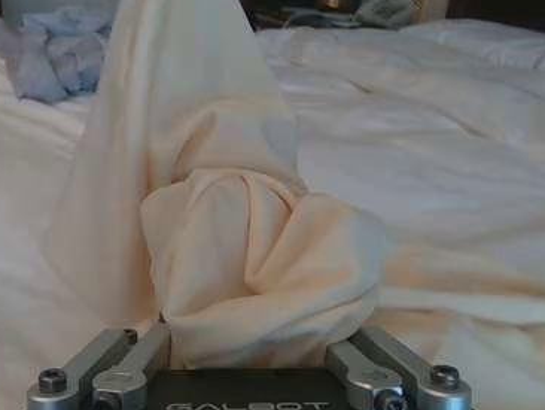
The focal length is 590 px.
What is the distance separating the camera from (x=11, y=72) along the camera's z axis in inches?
38.40

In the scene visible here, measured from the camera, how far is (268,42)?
1.746m

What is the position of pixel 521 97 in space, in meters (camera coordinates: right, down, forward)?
(0.460, -0.201, 1.149)

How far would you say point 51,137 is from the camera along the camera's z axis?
0.757m

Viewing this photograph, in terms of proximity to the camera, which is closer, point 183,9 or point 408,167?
point 183,9

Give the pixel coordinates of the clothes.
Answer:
(240, 266)

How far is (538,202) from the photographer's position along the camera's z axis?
82.6 centimetres

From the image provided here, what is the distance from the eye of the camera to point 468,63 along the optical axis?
144.4 cm

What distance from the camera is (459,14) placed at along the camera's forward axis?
2.341 meters

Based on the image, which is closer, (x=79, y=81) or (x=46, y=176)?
(x=46, y=176)

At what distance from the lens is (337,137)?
3.089ft

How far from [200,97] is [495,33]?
1.960 metres

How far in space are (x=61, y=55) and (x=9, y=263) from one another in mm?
589

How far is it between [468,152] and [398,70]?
42.0 cm

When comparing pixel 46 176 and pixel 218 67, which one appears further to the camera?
pixel 46 176

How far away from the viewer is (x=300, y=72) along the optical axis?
4.566ft

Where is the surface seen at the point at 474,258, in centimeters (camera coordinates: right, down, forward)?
(20.2, 5.4, 62.6)
